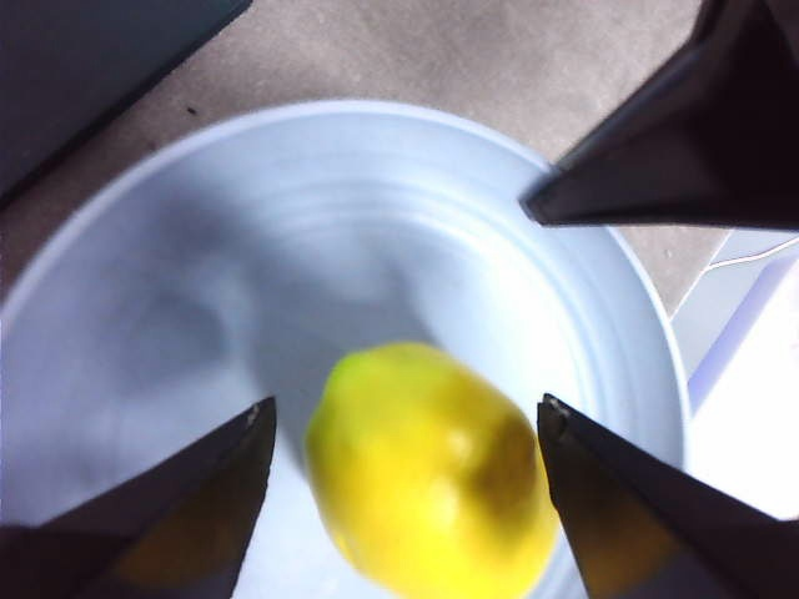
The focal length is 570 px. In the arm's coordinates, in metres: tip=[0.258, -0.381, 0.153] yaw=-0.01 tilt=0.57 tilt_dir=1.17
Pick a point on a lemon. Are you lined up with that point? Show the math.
Lemon: at (431, 467)
Spot straight below the gripper: (408, 414)
Offset right in the picture ~ 0.002 m
Offset up in the picture ~ -0.011 m
Picture right, in the arm's axes = (cos(yaw), sin(yaw)) = (cos(-0.01), sin(-0.01)) = (1.000, -0.010)
Picture up, in the arm's axes = (-sin(yaw), cos(yaw)) = (0.010, 1.000)
Move = offset right * picture right + offset up * picture up = 0.002 * (1.000, -0.010) + (-0.011) * (0.010, 1.000) = (0.002, -0.011) m
New position = tip + move = (0.258, -0.381) + (0.002, -0.011) = (0.260, -0.392) m
Length of the move = sqrt(0.002**2 + (-0.011)**2) = 0.011 m
Lined up (within 0.02 m)? 0.011 < 0.02, so yes
